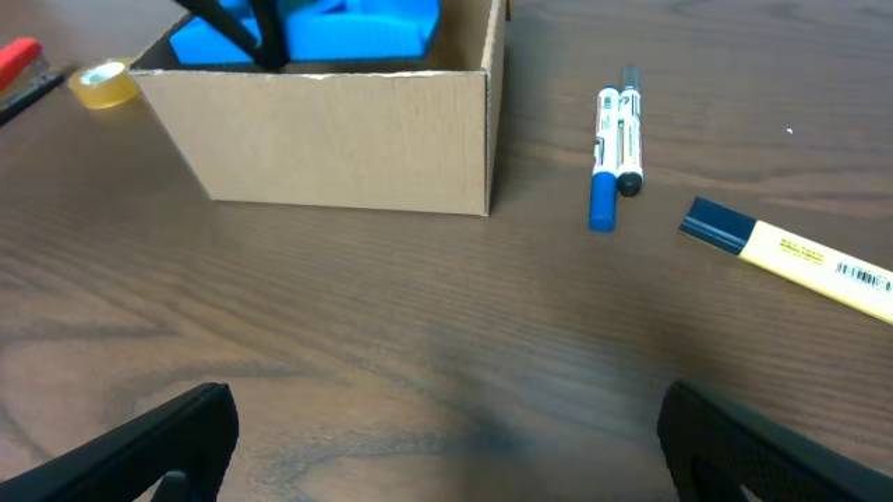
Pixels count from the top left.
> Would a block dropped immediately to the image-left of the highlighter located at (x=835, y=274) crowd the space between the highlighter located at (x=835, y=274) and the blue-capped marker located at (x=603, y=197)?
yes
> After a horizontal flip of the picture, would the blue-capped marker located at (x=603, y=197) sit further to the right or left than the highlighter located at (x=835, y=274)?
right
